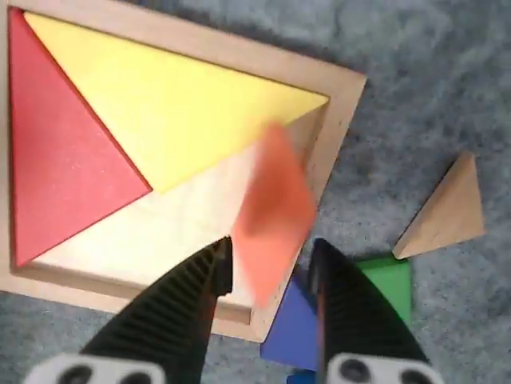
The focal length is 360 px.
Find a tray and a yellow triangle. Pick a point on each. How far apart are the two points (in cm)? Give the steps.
Tray: pixel (339, 128), depth ≈ 12.5 cm
Yellow triangle: pixel (176, 104), depth ≈ 12.3 cm
Gap across the image ≈ 5.7 cm
Depth gap = 12.5 - 12.3 = 0.2 cm
Straight-line distance = sqrt(gap across the image^2 + depth gap^2) = sqrt(5.7^2 + 0.2^2) = 5.7 cm
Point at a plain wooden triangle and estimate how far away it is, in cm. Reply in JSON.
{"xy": [443, 217], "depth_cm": 14.0}
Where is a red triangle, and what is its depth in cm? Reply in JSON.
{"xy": [60, 160], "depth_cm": 13.3}
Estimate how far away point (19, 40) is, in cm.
11.6
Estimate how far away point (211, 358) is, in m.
0.183
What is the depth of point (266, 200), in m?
0.137
